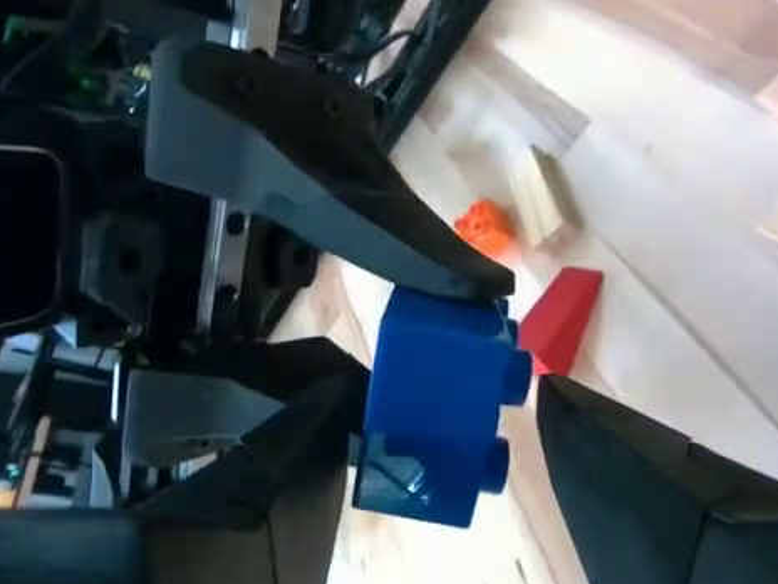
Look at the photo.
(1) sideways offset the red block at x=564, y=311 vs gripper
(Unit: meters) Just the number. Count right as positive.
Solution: 0.080
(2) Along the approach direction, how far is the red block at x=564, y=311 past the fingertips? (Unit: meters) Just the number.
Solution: 0.172
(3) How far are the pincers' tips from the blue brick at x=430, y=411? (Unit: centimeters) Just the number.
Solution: 1.8
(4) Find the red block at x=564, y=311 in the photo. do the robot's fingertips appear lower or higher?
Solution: lower
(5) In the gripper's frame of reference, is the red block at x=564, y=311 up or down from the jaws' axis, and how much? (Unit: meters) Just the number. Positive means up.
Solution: -0.045
